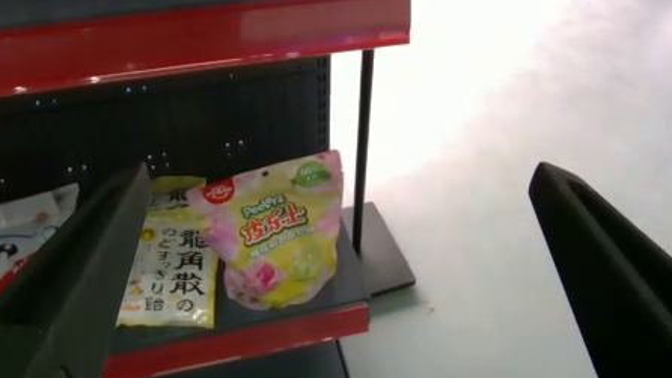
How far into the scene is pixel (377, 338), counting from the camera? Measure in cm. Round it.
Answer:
126 centimeters.
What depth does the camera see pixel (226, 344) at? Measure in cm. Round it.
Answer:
63 centimeters.
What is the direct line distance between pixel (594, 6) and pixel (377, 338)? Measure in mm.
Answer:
2036 millimeters.
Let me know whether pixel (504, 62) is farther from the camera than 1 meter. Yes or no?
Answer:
Yes.
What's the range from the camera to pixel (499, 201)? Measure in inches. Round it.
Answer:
63 inches.
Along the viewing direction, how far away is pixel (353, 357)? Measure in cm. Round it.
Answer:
123 centimeters.
